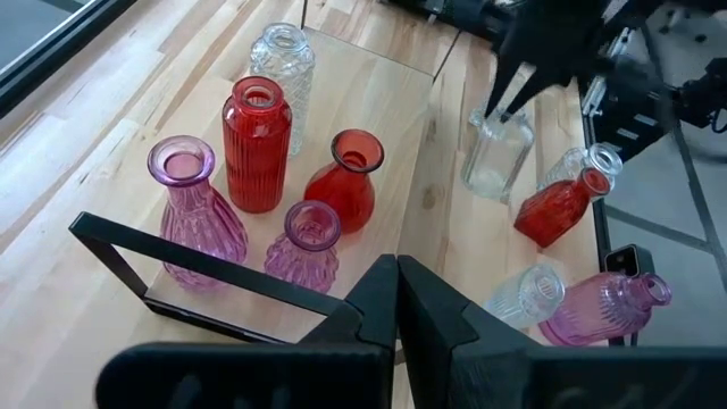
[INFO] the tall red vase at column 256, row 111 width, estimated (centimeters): 5
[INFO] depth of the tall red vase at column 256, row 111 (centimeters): 25
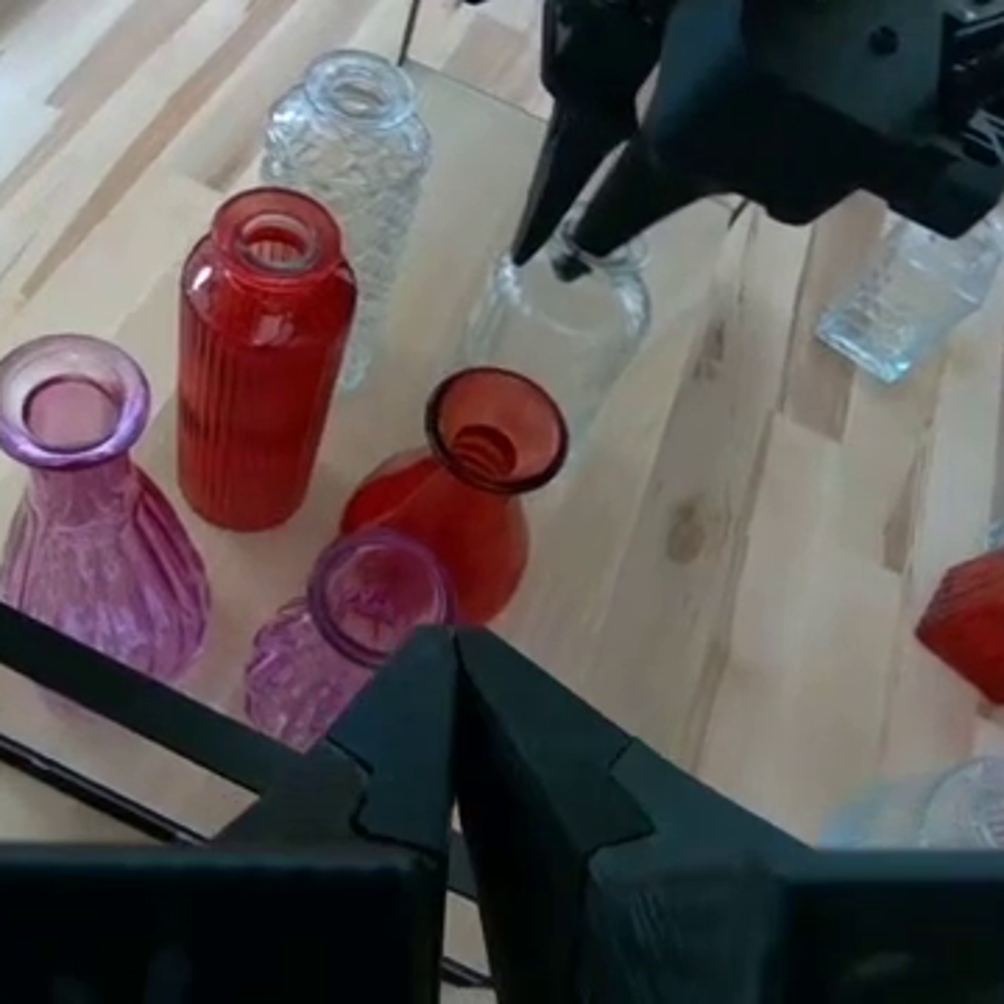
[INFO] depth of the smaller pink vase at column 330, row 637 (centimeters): 21
